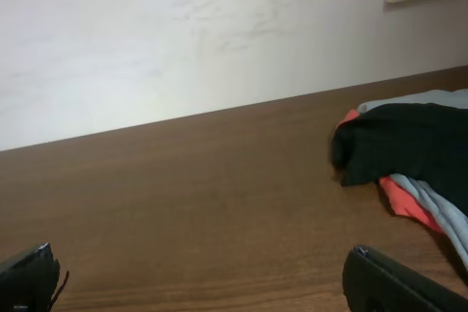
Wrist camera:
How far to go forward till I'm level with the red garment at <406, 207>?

Around 18.0 centimeters

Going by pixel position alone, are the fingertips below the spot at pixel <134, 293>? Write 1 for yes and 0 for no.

0

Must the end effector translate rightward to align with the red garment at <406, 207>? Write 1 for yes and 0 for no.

1

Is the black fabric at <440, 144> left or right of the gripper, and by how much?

26.2 centimeters to the right

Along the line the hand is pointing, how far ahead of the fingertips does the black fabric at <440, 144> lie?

Around 23.8 centimeters

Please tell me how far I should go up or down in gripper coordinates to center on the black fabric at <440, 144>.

6.9 centimeters down

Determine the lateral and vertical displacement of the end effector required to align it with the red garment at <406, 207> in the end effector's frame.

20.2 centimeters to the right / 11.0 centimeters down

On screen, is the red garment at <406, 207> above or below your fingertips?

Above

